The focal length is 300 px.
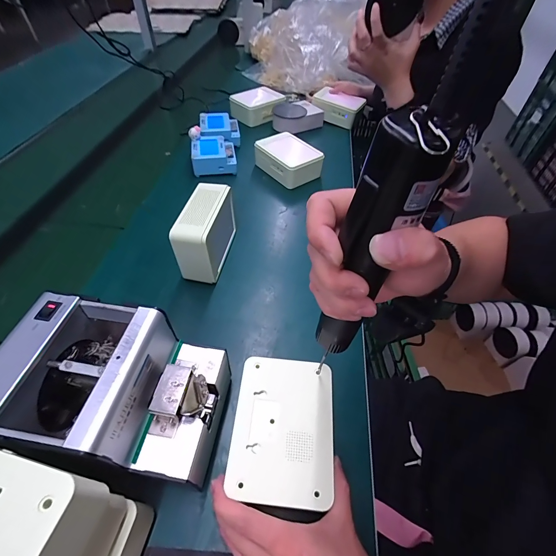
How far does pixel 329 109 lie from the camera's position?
0.855m

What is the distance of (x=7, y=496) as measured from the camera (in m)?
0.175

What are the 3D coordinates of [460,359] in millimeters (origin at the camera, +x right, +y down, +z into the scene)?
(618, 277, 1013)

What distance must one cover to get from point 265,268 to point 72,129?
759mm

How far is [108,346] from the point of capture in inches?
13.14

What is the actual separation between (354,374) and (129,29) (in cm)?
192.0

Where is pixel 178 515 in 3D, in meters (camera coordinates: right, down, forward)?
(-0.100, 0.240, 0.302)

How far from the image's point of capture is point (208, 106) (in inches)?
35.50

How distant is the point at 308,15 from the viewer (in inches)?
38.74

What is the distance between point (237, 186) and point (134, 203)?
22.4 cm

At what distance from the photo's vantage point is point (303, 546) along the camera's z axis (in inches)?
9.53

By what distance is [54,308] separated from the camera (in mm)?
282

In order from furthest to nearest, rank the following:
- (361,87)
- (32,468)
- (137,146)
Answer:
(361,87) > (137,146) > (32,468)

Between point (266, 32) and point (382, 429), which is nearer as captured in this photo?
point (382, 429)

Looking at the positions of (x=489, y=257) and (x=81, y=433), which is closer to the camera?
(x=81, y=433)

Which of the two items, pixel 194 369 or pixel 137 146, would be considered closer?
pixel 194 369

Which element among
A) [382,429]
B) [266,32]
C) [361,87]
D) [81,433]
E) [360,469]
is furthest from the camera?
[266,32]

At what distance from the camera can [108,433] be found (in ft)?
0.750

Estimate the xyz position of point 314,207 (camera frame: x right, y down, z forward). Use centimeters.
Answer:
(2.3, -4.4, 18.7)

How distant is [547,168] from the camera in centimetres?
180.5

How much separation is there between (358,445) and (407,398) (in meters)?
0.204

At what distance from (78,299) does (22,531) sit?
18.2cm

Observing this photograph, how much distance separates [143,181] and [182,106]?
0.423 meters
